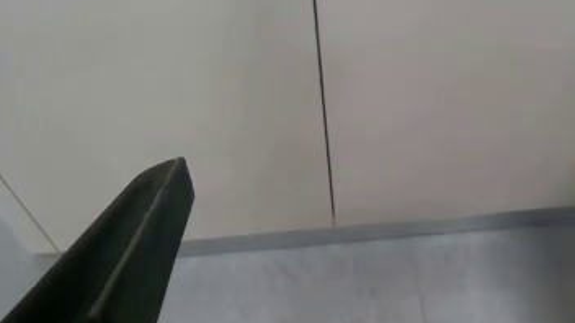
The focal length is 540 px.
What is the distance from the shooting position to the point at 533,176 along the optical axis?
0.715 meters

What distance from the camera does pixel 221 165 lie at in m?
0.692

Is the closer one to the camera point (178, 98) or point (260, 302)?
point (178, 98)

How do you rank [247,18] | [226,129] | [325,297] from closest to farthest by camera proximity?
[247,18]
[226,129]
[325,297]

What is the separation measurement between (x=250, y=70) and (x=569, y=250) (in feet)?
2.072

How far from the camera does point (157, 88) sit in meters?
0.605

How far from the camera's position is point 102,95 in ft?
2.003

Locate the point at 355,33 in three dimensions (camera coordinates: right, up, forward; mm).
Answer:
(72, 133, 553)

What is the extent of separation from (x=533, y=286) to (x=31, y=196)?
29.69 inches

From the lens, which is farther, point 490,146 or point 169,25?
point 490,146

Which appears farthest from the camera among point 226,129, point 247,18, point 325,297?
point 325,297

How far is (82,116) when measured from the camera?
0.633 meters

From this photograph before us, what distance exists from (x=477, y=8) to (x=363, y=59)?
13.0cm

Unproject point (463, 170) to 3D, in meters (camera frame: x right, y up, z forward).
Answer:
(0.244, -0.012, 0.706)

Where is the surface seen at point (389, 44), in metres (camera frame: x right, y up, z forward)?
(0.111, 0.125, 0.562)

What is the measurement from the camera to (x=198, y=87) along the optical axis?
603 millimetres

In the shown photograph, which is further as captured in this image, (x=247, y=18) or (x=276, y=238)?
(x=276, y=238)

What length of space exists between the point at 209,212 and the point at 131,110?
0.200 m

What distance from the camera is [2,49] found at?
1.865ft

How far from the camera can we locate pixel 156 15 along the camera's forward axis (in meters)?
0.541

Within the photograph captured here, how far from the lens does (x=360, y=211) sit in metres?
0.767

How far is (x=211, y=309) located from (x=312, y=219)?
0.241 meters

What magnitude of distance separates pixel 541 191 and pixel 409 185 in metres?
0.205
